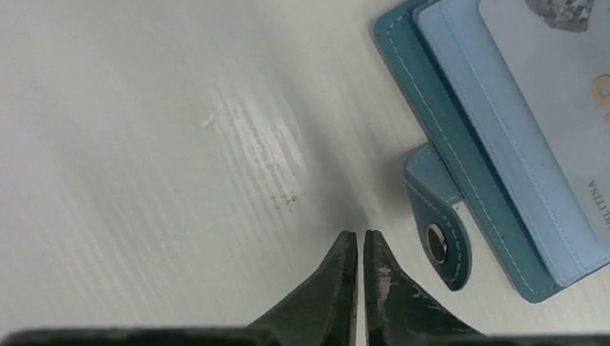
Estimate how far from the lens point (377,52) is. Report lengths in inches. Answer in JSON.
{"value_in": 5.6}
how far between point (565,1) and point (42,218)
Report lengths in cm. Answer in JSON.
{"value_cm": 17.2}
